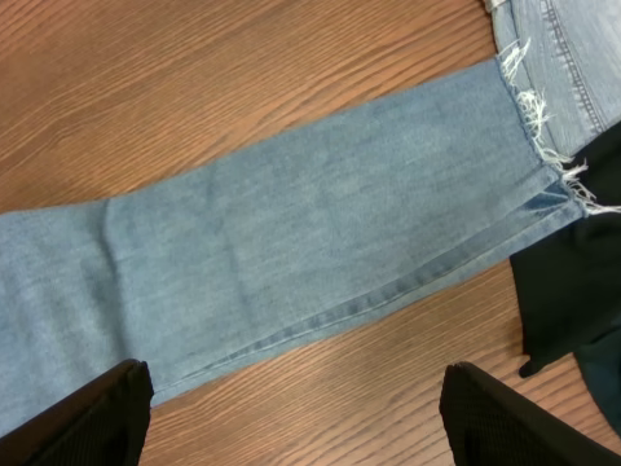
Tell me the distance between the camera and the spot at pixel <229, 395>. (Unit: mm)
around 391 mm
Distance from the spot at pixel <229, 395> to the spot at pixel <289, 229> (mm)?
around 165 mm
What is the depth value of the spot at pixel <289, 229> (mm)?
around 389 mm
What's the spatial distance between the spot at pixel <219, 177> and the spot at pixel <17, 262> (mm)?
around 229 mm
Work out how far the spot at pixel <475, 39> is from the spot at pixel <584, 370>. (Unit: mm)
around 301 mm
What's the z-distance of the spot at pixel <17, 262> from the camera (mm)?
around 415 mm
What's the distance from my viewpoint to the spot at pixel <475, 39> (mm)?
around 379 mm
How far away from the viewer does the spot at pixel <584, 370> sit (mm)?
around 358 mm
